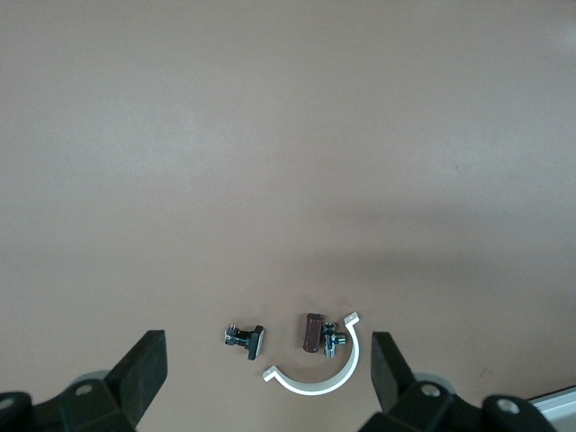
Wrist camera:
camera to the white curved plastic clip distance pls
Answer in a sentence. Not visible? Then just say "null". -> The camera sees the white curved plastic clip at a depth of 61.8 cm.
